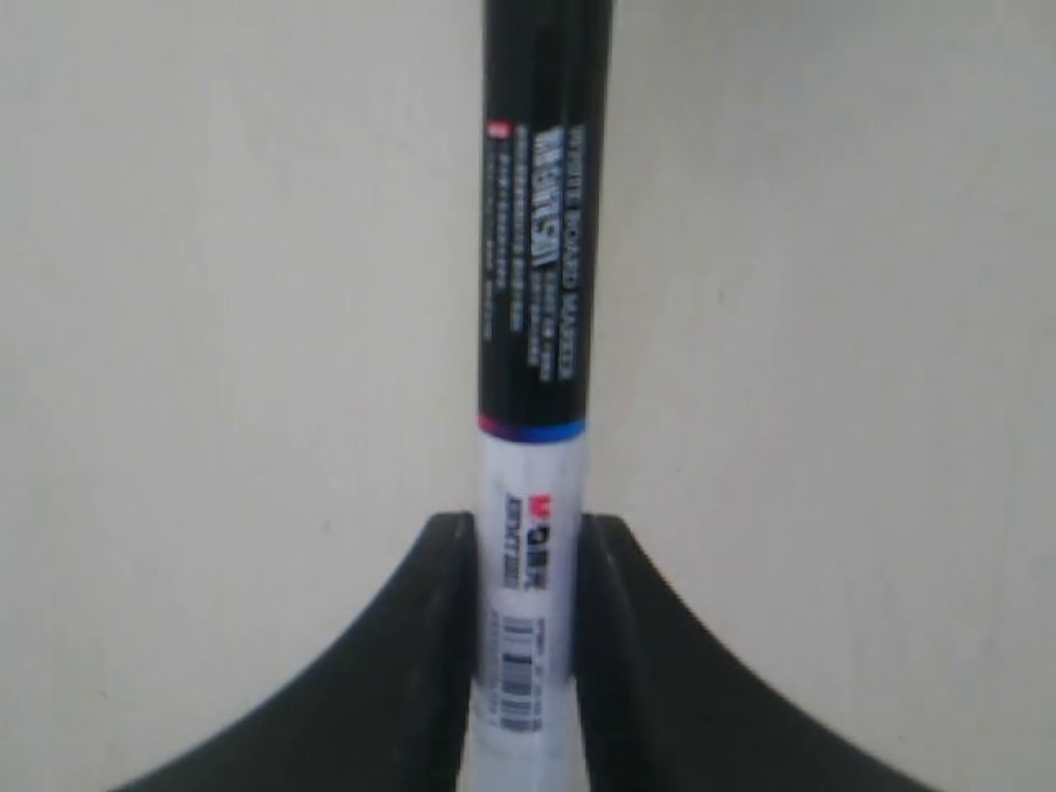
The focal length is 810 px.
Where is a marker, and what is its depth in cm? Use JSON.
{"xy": [545, 45], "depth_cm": 8.3}
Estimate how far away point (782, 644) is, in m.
0.160
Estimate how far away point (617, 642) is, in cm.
8.3
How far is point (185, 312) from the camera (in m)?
0.176
